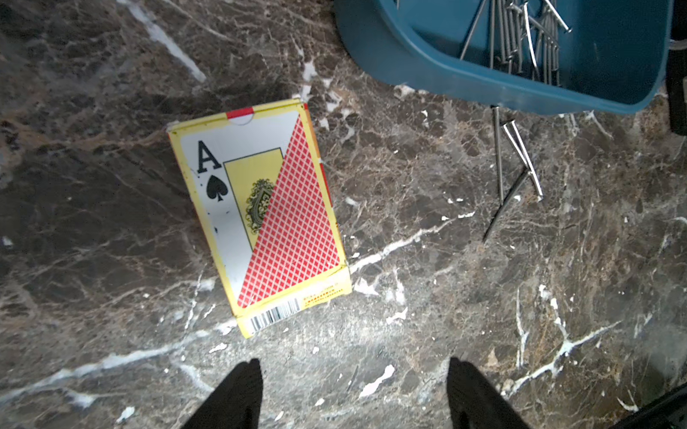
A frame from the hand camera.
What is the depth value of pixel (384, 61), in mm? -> ~151 millimeters.
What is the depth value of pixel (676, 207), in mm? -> ~349 millimeters.
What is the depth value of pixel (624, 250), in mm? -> ~311 millimeters.
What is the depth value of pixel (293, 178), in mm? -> ~154 millimeters.
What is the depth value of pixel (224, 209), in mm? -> ~142 millimeters.
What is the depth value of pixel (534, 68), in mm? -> ~231 millimeters.
